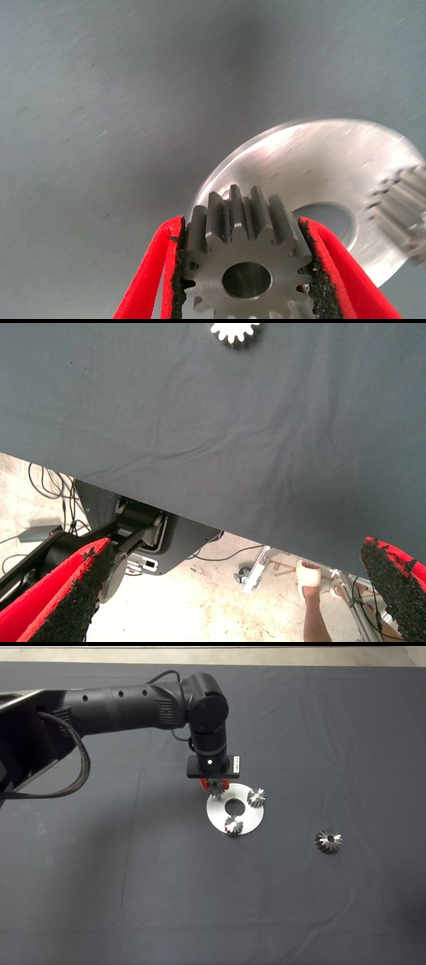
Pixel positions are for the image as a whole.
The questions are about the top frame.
What distance is the smaller gear at (x=247, y=265) from the camera at?

About 8.5 cm

What distance is the spot at pixel (x=259, y=199) from the camera at?

About 8.5 cm

What distance is the spot at pixel (x=261, y=224) from the camera at?

About 7.5 cm

What distance is the spot at pixel (x=356, y=126) from the camera at?

About 13.0 cm

